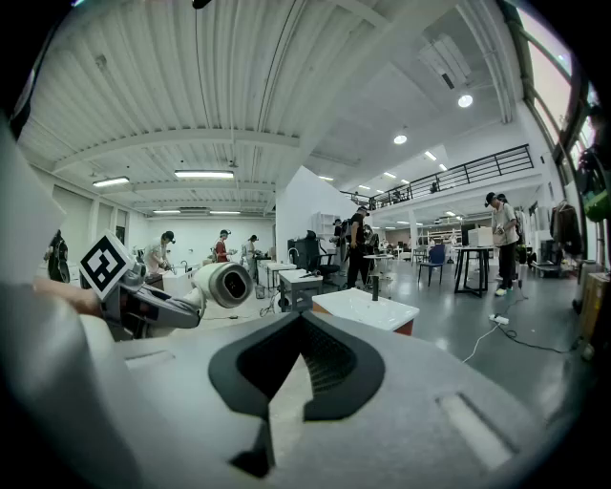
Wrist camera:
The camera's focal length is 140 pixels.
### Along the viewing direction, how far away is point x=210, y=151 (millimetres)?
2036 millimetres.

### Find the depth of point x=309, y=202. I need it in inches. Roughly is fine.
171 inches.

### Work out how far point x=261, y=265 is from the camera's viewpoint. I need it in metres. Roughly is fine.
3.32 metres.

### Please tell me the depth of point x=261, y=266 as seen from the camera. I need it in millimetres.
3320 millimetres.

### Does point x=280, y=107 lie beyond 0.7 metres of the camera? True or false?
True.

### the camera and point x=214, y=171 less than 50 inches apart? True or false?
False.

